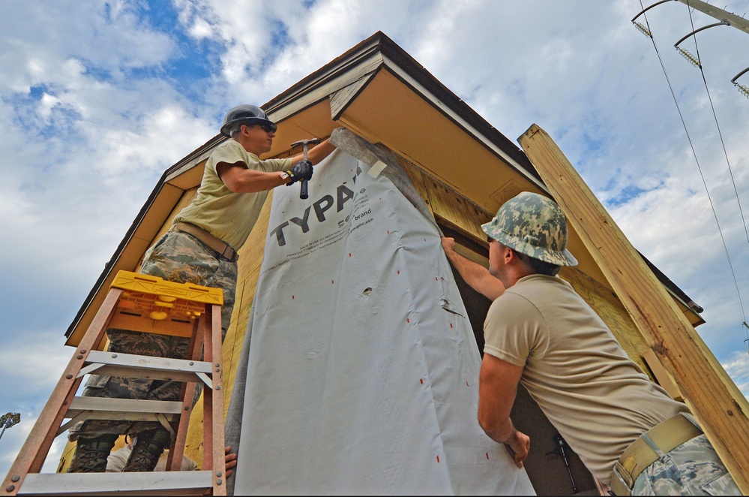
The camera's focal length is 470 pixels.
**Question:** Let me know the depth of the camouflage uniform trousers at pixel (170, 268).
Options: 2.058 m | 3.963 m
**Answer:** 2.058 m

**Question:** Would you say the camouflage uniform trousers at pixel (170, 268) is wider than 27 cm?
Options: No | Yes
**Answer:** Yes

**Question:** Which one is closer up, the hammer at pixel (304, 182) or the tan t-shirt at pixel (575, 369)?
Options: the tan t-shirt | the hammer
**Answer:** the tan t-shirt

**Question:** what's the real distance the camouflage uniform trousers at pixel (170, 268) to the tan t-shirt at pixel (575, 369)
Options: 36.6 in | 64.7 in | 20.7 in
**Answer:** 64.7 in

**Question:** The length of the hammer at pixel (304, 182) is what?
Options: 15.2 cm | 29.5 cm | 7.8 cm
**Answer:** 29.5 cm

